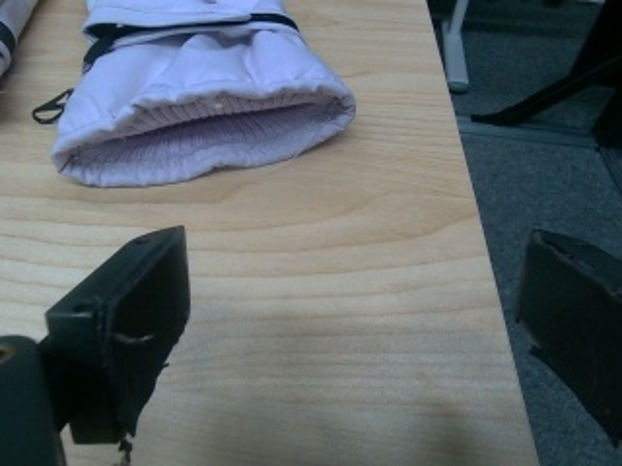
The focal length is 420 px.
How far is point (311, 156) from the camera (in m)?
0.182
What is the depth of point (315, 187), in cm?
17.0
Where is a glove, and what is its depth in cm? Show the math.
Location: (207, 94)
Endpoints: (72, 93), (350, 93)
Size in the image = 350 − 72 = 278 px
Physical size ≈ 10.7 cm
Depth = focal length × physical size ÷ size in the image = 420 × 10.7 ÷ 278 = 16.2 cm
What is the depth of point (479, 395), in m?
0.117
